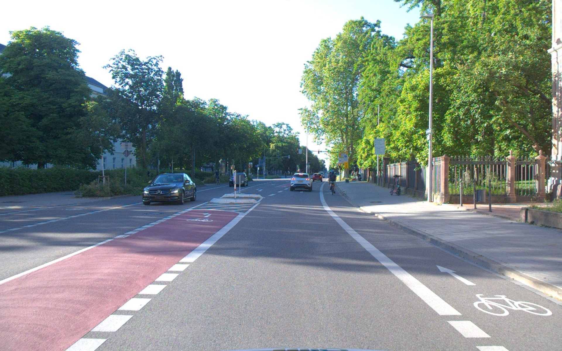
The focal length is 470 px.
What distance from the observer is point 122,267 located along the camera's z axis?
7.31 meters

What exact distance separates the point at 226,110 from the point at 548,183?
54.0 m

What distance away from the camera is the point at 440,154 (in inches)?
929

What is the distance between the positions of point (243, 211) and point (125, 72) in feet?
76.1

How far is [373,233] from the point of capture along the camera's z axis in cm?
1175

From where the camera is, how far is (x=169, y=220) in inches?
555

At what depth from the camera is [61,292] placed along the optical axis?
5.80 meters

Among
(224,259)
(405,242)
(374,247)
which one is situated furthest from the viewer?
(405,242)

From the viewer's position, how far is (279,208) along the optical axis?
19410mm

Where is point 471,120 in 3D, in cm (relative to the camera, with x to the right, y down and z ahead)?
(1007, -268, 2567)

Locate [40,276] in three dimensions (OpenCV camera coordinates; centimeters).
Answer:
(-342, 138, 659)

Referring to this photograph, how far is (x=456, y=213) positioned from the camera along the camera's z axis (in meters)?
15.9

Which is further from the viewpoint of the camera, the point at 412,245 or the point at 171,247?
the point at 412,245

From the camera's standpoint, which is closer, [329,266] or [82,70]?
[329,266]

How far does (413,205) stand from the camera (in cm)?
2035

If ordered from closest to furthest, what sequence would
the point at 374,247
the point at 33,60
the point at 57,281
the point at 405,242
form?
the point at 57,281
the point at 374,247
the point at 405,242
the point at 33,60

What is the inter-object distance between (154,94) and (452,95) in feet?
71.8

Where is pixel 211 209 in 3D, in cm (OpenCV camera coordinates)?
(-291, 138, 1863)

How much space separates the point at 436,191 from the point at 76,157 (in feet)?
97.3

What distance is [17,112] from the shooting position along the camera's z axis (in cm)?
3892

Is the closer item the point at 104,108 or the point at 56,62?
the point at 104,108

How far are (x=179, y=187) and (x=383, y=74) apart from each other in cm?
2068

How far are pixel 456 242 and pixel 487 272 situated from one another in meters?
2.71
